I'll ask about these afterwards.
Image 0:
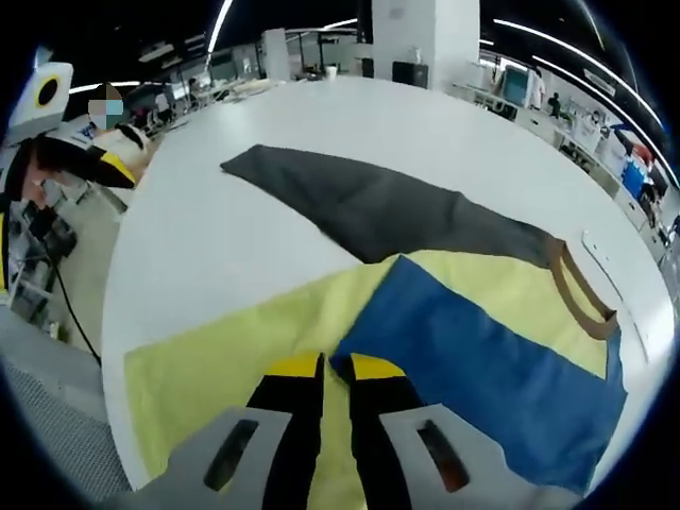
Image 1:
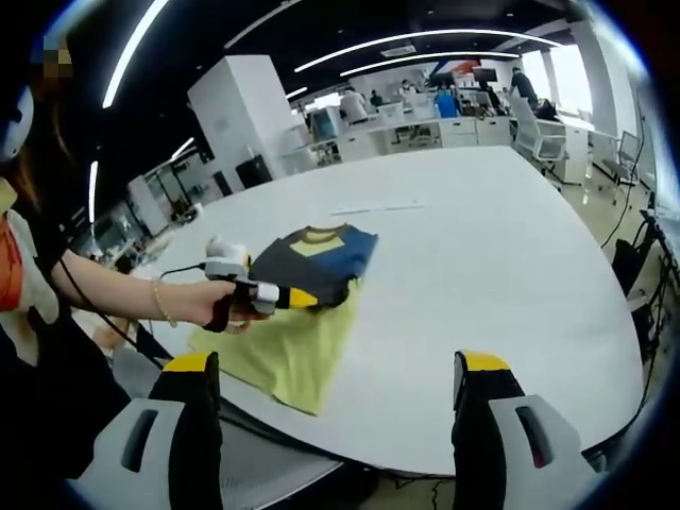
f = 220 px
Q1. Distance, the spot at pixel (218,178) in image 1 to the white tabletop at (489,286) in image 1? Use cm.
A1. 400.6

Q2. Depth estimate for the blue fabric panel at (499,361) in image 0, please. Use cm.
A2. 10.6

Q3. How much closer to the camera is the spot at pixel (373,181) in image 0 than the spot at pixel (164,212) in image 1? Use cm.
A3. 471.7

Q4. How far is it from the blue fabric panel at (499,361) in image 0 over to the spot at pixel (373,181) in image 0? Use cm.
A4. 21.4

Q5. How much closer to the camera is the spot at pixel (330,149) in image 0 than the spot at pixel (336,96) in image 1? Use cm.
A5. 388.6

